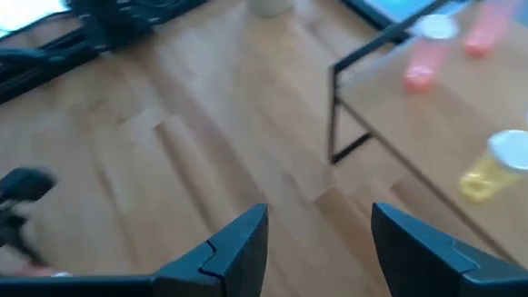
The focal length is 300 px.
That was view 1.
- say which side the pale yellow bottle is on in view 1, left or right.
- Right
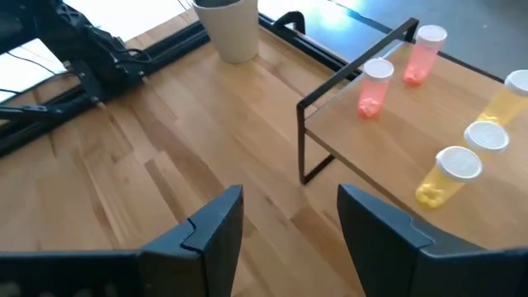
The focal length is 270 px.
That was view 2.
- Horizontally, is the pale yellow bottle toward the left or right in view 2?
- Right
